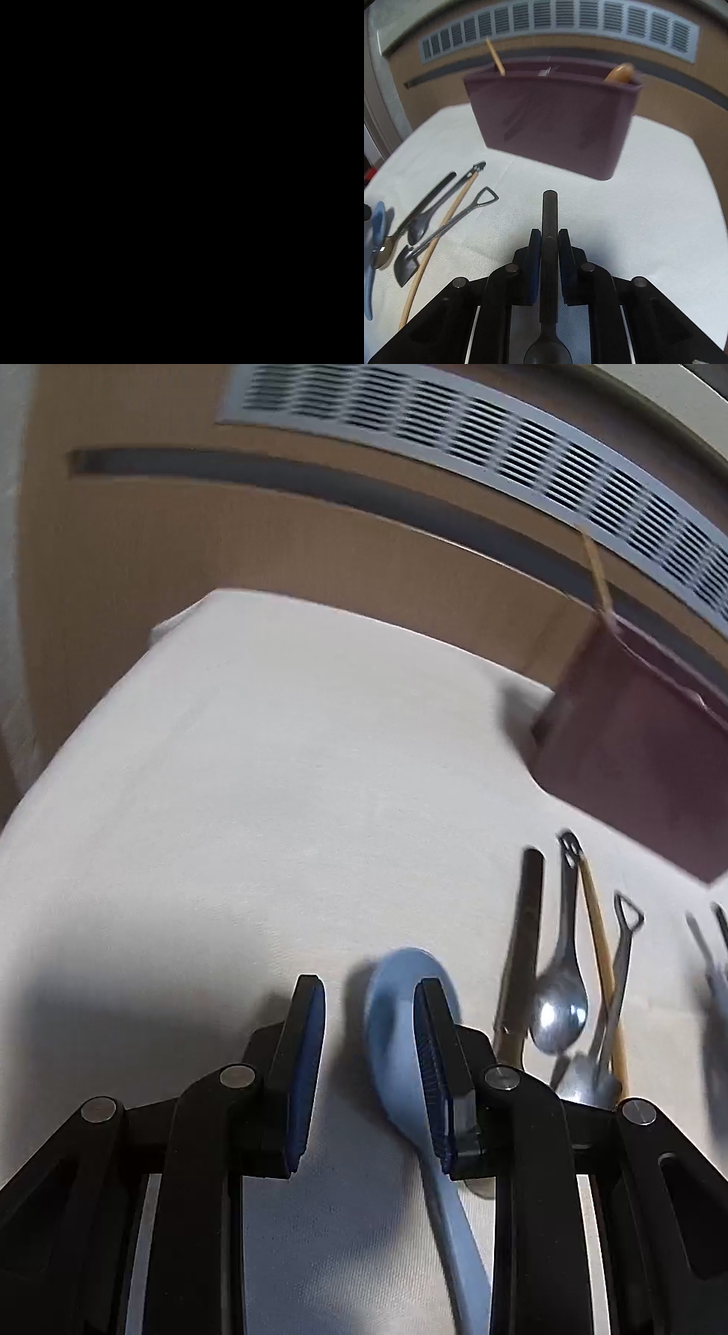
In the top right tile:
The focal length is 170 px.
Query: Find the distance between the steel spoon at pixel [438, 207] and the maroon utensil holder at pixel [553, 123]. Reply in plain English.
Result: The distance is about 15.1 centimetres.
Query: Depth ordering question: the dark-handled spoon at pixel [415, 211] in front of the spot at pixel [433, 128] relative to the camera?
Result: yes
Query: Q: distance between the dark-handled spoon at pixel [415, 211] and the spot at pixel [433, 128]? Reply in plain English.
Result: The distance is about 22.3 centimetres.
